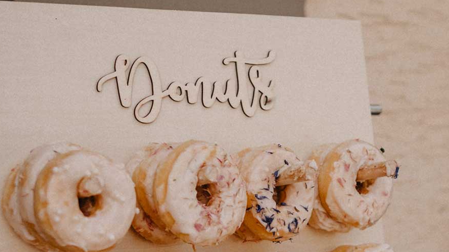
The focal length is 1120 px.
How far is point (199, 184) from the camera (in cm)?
89.8
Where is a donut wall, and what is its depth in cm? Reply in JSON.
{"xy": [124, 124], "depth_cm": 93.2}
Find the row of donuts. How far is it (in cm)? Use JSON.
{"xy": [192, 194], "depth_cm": 88.5}
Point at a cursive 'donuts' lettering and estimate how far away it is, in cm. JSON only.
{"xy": [194, 92], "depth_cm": 97.1}
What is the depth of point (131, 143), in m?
0.934
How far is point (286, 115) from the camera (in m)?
1.028
